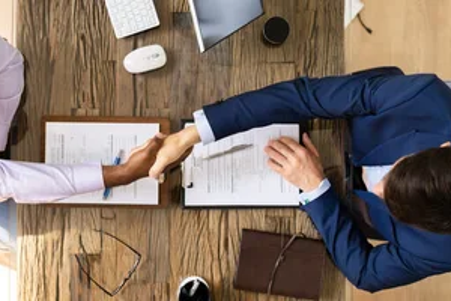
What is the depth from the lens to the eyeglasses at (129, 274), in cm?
150.5
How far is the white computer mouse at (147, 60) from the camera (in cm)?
152.2
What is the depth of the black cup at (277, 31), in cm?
155.1
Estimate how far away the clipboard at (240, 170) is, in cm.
153.4
